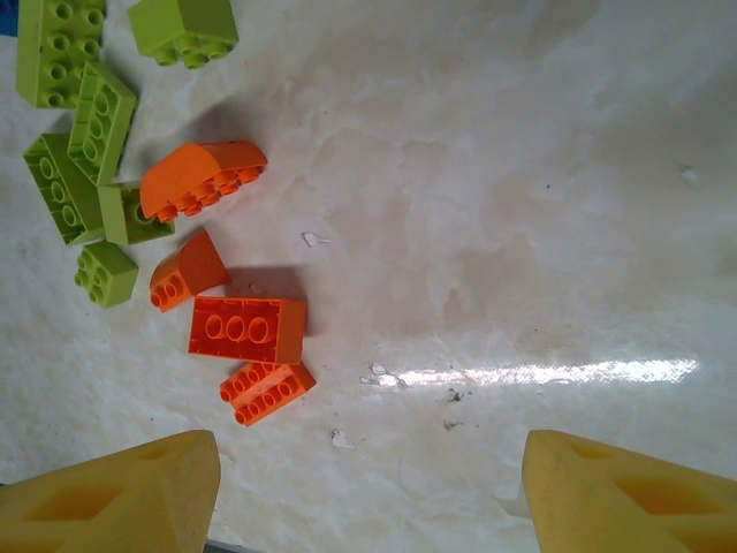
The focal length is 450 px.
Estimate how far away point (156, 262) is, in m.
0.290
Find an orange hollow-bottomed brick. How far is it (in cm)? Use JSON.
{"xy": [198, 173], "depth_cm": 20.4}
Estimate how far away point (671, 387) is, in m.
0.164
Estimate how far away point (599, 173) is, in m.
0.156
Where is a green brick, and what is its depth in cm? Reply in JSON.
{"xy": [67, 190], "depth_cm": 28.2}
